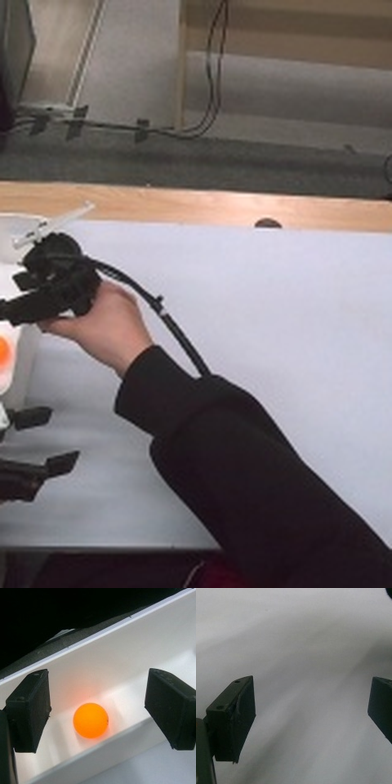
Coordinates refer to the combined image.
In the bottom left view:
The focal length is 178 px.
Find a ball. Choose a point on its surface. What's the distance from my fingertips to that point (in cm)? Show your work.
Where the fingertips would meet: pixel (99, 696), depth ≈ 11.2 cm
Ball: pixel (90, 719), depth ≈ 20.4 cm
Ahead = object depth - fingertip depth = 20.4 - 11.2 = 9.2 cm
Right of the fingertips ≈ -0.3 cm
Down from the fingertips ≈ 3.3 cm
Distance = √(ahead² + right² + down²) = √(9.2² + (-0.3)² + 3.3²) = 9.8 cm
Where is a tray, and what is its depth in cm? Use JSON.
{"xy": [141, 649], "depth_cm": 20.5}
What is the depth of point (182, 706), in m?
0.073
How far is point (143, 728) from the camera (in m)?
0.125
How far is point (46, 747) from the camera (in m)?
0.231
